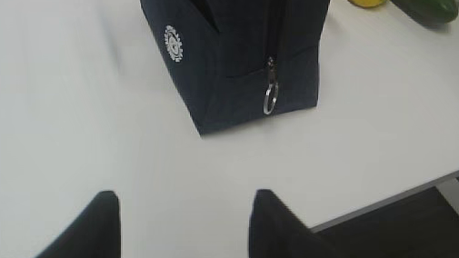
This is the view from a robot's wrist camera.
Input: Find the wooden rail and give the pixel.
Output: I don't see any wooden rail in this image.
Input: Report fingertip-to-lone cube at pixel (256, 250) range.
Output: I can't see the lone cube here.
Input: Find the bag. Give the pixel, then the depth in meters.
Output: (244, 1), 0.313m
